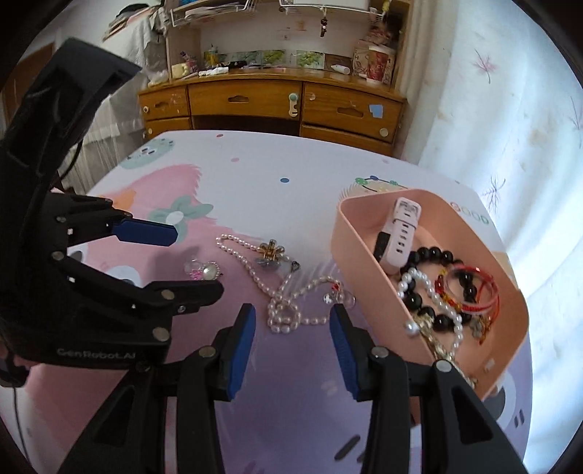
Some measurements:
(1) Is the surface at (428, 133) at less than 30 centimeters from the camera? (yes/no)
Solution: No.
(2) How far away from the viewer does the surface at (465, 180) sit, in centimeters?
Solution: 33.8 centimeters.
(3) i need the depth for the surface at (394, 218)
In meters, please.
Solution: 0.148 meters.
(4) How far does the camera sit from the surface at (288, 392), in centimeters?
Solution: 12.2 centimeters.
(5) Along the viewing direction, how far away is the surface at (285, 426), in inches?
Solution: 4.2 inches.
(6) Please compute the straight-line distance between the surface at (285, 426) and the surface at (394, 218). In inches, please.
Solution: 6.2 inches.
